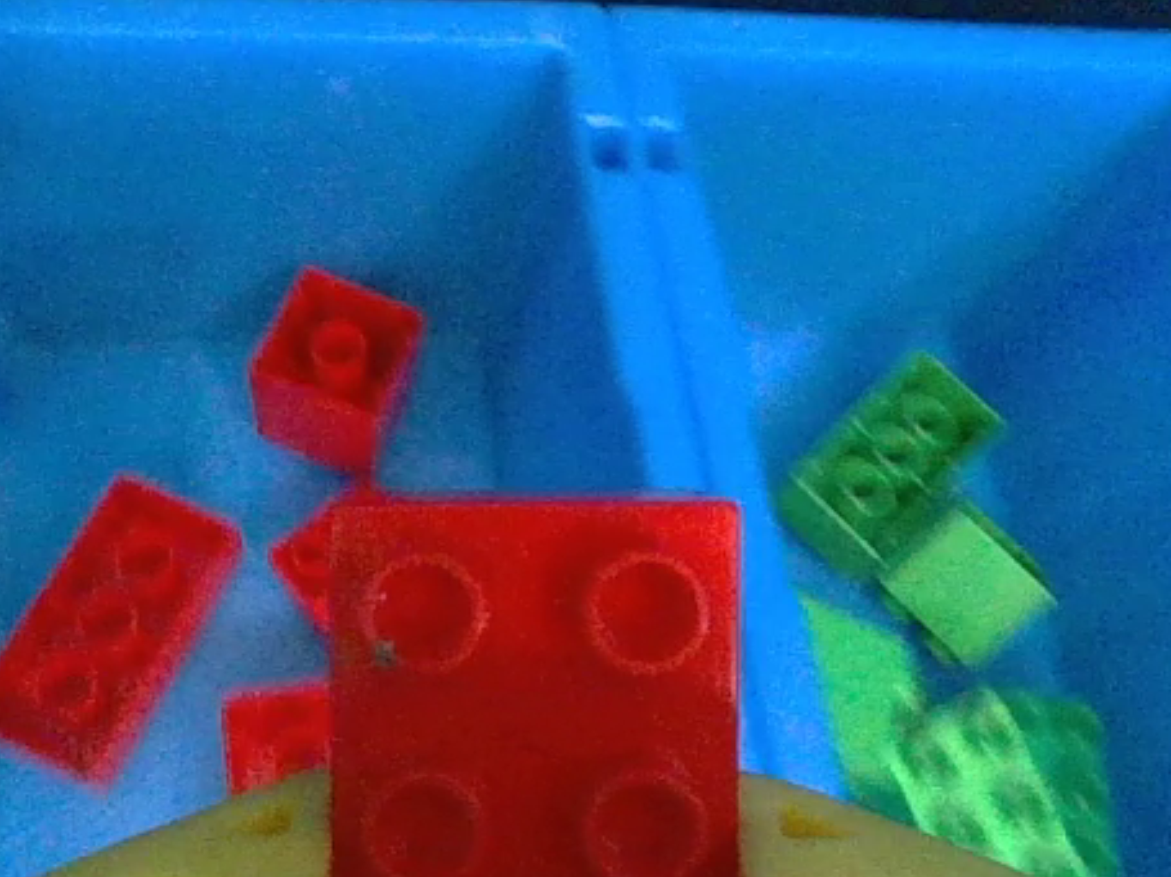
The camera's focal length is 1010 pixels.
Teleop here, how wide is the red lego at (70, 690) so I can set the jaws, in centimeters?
Looks like 3.4 centimeters.

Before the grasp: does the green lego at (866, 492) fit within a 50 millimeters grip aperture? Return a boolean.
true

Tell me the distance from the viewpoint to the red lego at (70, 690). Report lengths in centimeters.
About 21.9 centimeters.

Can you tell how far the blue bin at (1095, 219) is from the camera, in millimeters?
Close to 246 millimeters.

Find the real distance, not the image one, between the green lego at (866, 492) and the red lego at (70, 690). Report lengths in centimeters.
I'd say 20.5 centimeters.

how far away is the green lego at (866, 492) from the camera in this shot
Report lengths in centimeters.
27.3 centimeters from the camera.

